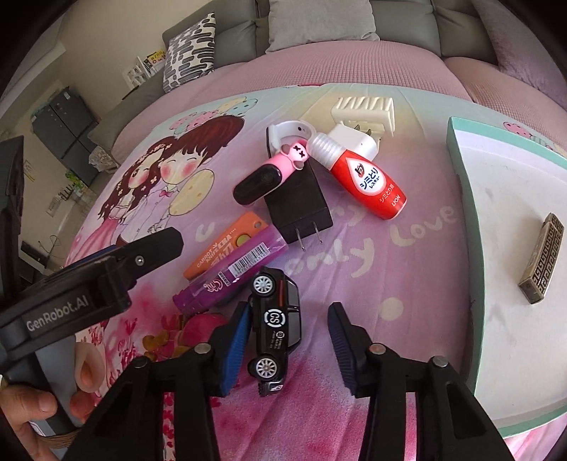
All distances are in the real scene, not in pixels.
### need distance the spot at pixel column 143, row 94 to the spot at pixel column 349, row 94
141.6 cm

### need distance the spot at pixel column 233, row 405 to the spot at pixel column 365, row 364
9.2 cm

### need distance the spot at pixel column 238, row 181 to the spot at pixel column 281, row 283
13.0 cm

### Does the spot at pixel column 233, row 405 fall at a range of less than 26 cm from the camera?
yes

